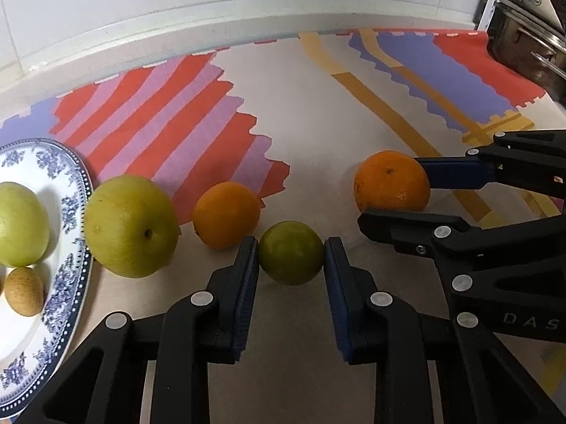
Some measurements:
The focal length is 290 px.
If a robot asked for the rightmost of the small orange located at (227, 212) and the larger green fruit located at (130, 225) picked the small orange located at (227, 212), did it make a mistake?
No.
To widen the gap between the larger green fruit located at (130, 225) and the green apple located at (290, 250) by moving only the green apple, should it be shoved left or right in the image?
Right.
